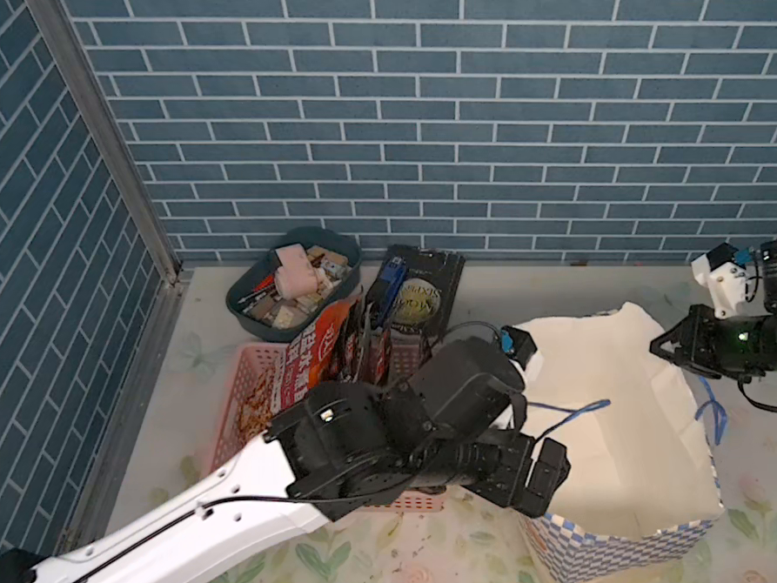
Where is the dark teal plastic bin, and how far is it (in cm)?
(261, 300), 114.3 cm
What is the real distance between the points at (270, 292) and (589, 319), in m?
0.62
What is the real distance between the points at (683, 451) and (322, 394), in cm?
46.4
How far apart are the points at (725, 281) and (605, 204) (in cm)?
49.7
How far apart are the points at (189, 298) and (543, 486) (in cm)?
87.0
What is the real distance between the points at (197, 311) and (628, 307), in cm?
79.1
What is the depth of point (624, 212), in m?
1.19
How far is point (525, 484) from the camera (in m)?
0.55
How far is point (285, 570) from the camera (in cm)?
87.2
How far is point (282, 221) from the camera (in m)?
1.21
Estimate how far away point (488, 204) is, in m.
1.18
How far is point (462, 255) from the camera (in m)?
1.24
